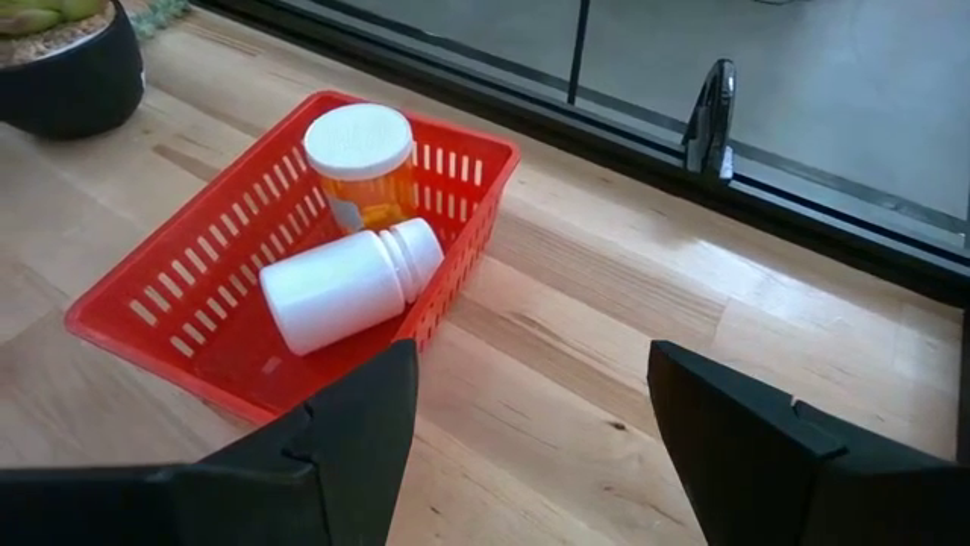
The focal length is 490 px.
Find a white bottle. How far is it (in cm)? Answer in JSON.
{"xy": [344, 285], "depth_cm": 19.7}
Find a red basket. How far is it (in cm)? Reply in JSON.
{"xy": [173, 311], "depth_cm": 19.8}
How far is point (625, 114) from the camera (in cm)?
174.6
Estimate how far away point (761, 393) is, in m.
0.077
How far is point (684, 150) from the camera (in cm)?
28.0
